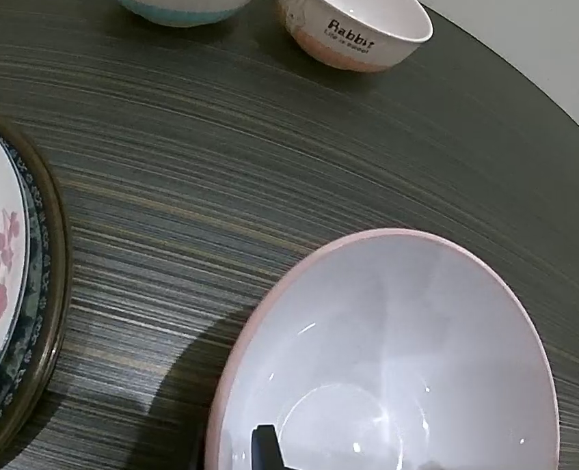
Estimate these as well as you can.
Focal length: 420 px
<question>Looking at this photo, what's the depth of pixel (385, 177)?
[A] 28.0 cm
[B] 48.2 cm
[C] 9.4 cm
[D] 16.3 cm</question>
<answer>A</answer>
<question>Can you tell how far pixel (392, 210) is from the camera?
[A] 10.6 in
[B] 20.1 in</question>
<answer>A</answer>
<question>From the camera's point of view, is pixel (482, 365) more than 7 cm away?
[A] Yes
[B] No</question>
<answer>A</answer>
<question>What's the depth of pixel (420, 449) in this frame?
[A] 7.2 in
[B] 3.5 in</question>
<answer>A</answer>
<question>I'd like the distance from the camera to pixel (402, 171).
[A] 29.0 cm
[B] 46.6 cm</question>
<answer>A</answer>
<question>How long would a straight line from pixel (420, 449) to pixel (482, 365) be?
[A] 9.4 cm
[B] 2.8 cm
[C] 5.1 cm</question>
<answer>C</answer>
